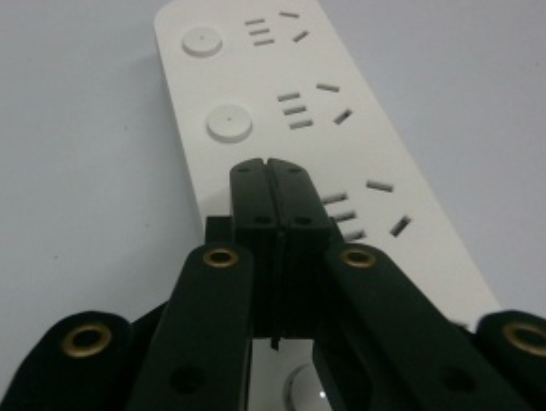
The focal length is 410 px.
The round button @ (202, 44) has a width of 14 mm.
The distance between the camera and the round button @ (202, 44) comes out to 150 mm.
